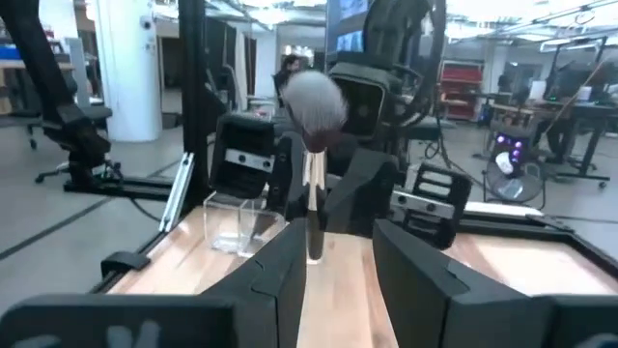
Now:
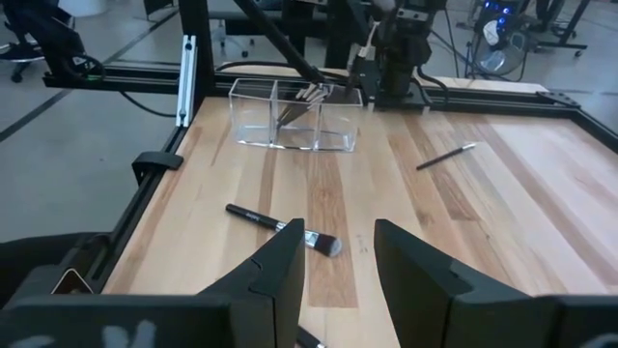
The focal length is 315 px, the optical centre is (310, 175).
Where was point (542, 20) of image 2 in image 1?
[556, 154]
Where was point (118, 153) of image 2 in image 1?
hidden
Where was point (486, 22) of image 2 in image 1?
[498, 153]
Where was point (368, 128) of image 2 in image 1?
[344, 242]
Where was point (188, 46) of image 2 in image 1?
[186, 162]
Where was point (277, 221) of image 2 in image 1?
hidden
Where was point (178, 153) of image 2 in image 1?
[148, 255]
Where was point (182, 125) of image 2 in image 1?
[164, 230]
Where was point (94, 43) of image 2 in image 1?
[141, 162]
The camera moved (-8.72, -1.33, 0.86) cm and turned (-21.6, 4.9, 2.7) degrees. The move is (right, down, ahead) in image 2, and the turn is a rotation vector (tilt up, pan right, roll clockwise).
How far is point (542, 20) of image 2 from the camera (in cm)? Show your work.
Match in image 1: (556, 154)
Lens distortion: small
With the camera's turn undone = (556, 154) rotated by (21.6, -4.9, -2.7) degrees = (534, 19)
Parallax in x = 534 − 542 = -8 px, too small to triangulate
Depth ≈ 375.9 cm
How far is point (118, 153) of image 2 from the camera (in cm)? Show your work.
Match in image 1: hidden, so can't triangulate
Depth ≈ 173.4 cm
